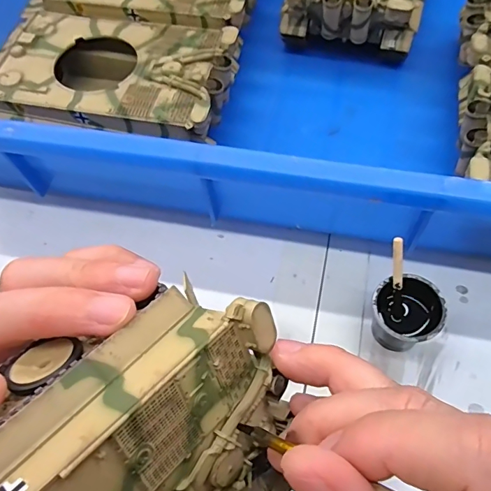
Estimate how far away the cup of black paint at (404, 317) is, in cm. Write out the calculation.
Endpoints: (405, 273), (405, 350)
Real size ≈ 4.3 cm
Size in the image = 350 - 273 = 77 px
Focal length ≈ 440 px
Distance from the camera = focal length × real size / size in the image = 440 × 4.3 / 77 = 24.6 cm
